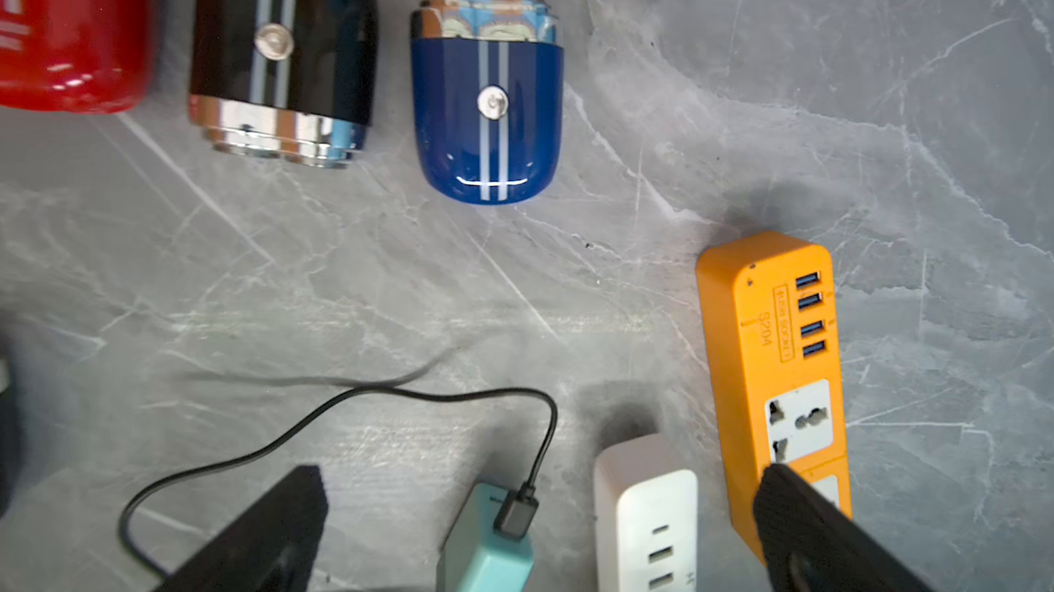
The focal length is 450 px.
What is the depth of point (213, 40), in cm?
13.9
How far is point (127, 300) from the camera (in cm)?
17.4
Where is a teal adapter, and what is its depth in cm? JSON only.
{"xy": [485, 565], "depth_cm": 17.9}
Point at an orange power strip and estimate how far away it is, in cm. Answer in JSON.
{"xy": [768, 307], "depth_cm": 19.6}
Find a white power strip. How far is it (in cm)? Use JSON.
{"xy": [644, 485], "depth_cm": 19.7}
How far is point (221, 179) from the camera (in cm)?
17.3
